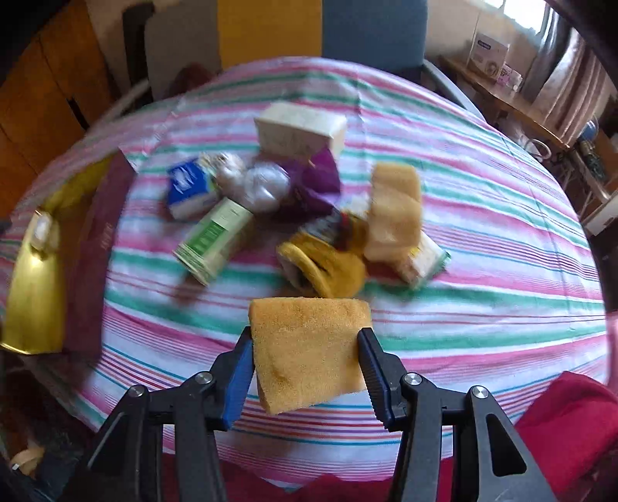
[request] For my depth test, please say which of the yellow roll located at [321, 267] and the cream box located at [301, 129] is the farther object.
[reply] the cream box
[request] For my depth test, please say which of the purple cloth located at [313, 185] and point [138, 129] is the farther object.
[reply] point [138, 129]
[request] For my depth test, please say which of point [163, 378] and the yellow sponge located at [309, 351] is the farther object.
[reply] point [163, 378]
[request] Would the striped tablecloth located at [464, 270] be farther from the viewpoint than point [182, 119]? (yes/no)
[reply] no
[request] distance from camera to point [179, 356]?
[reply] approx. 17.1cm
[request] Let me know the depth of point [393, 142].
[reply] approx. 28.6cm
